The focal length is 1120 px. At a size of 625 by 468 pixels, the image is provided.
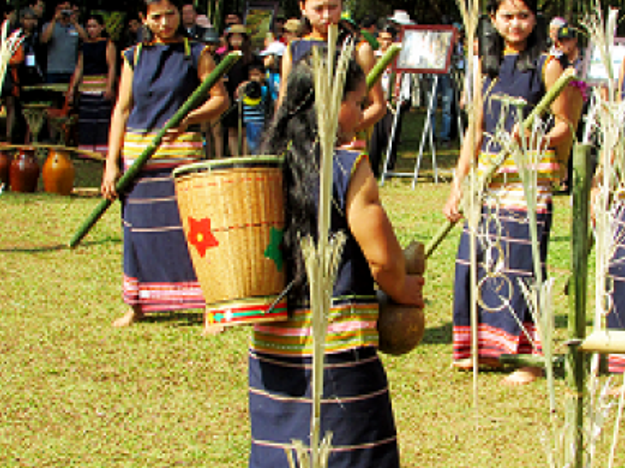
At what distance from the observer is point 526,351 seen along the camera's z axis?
507 cm

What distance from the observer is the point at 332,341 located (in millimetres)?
2818

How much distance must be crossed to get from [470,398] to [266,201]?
7.55 ft

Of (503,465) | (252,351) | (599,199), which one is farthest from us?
(503,465)

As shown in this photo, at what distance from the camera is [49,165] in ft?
34.2

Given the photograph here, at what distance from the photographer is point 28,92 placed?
1320cm

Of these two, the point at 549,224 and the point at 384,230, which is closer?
the point at 384,230

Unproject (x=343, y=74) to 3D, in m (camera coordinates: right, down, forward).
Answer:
(0.04, -0.23, 1.60)

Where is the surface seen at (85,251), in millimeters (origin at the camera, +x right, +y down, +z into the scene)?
(-1557, 121, 7888)

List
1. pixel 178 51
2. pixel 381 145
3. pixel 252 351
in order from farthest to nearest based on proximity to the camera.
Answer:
1. pixel 381 145
2. pixel 178 51
3. pixel 252 351

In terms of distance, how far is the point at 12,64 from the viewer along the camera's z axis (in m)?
13.4

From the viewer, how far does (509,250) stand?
4976 mm

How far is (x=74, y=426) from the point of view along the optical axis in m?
4.38

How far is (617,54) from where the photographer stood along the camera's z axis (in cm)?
1208

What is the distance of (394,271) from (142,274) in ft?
10.6

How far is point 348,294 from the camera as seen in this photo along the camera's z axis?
282cm

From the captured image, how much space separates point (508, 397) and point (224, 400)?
1197mm

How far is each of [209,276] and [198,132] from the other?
3192 millimetres

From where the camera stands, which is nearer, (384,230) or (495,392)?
(384,230)

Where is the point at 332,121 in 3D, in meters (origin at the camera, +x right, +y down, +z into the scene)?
(0.03, -0.16, 1.59)

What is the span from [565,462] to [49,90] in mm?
11454

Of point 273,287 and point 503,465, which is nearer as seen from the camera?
point 273,287

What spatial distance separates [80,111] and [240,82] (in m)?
1.81
